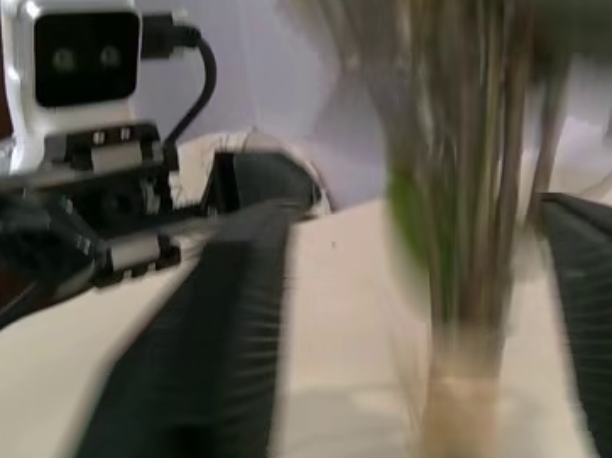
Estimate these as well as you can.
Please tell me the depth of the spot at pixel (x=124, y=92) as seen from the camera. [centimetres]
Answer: 26.6 cm
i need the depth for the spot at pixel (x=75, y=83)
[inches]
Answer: 10.1 in
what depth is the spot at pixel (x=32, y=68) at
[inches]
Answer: 9.8 in
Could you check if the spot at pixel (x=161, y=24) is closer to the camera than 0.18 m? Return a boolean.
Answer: false
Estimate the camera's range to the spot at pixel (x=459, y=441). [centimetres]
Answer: 11.9 cm
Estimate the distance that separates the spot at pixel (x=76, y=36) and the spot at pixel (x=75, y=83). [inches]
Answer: 0.7 in
